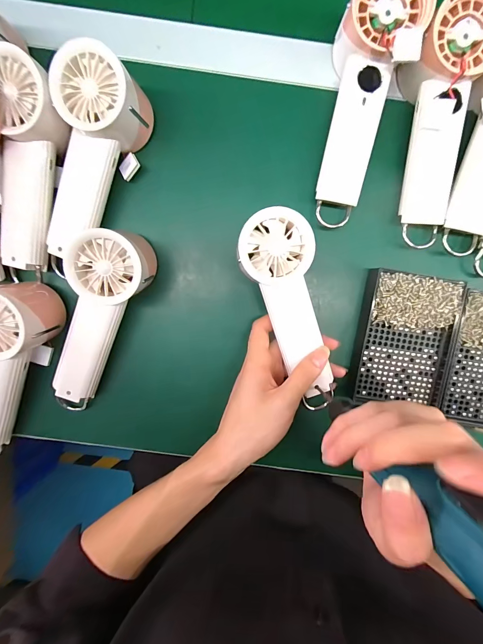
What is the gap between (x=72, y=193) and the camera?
0.893ft

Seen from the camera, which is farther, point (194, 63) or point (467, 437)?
point (194, 63)

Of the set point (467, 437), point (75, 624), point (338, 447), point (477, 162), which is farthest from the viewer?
point (477, 162)

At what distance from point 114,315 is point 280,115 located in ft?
0.848

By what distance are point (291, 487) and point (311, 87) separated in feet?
1.387

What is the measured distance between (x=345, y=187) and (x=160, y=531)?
36.0cm

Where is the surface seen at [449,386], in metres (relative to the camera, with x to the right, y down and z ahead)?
(0.213, 0.065, 0.305)

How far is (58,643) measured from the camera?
213mm

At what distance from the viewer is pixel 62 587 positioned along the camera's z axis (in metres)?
0.260

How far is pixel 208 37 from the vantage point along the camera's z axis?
290 millimetres

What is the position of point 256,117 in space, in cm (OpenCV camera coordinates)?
(1.5, -20.6, 30.1)

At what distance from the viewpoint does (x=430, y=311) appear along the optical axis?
28.9 cm

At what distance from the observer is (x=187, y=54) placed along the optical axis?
290 mm

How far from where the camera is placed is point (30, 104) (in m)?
0.246

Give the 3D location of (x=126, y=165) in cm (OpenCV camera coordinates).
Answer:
(-11.2, -15.3, 29.1)

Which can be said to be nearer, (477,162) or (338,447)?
(338,447)

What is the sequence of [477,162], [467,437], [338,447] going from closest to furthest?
[467,437] → [338,447] → [477,162]

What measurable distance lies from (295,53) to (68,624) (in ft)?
1.734

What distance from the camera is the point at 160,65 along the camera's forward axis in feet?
0.947

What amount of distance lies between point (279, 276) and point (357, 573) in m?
0.259

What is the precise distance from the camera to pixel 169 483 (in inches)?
10.34

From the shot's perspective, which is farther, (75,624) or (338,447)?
(75,624)

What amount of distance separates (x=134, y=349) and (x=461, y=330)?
0.347m
